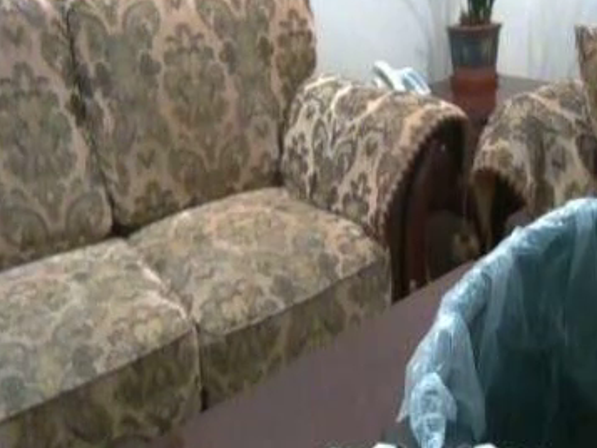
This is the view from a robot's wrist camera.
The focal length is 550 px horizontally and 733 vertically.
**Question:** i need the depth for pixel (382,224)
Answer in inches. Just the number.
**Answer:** 57

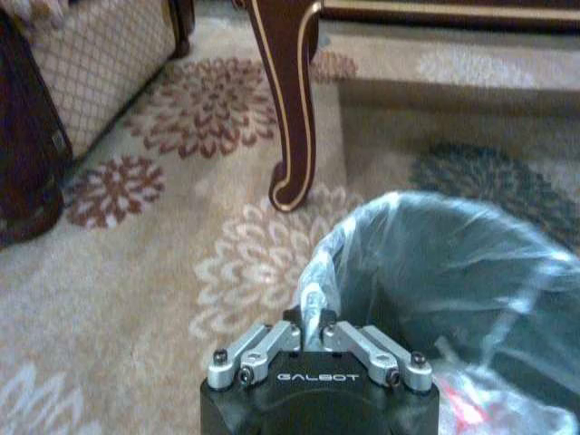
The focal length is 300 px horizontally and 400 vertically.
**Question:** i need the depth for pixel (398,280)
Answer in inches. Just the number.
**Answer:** 10

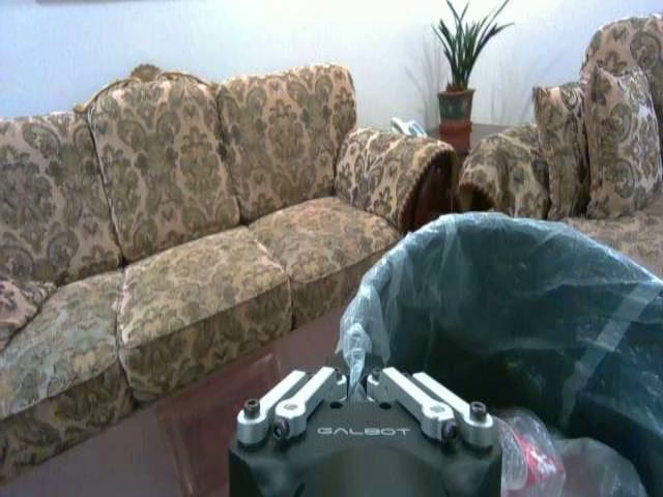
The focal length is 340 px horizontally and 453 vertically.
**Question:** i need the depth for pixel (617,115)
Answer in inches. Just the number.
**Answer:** 47

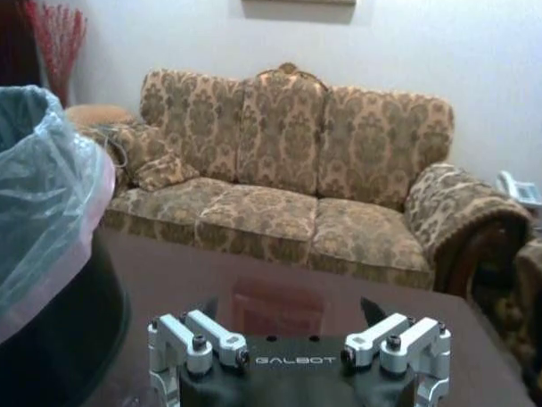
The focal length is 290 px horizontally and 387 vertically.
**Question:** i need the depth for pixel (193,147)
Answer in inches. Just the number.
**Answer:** 78

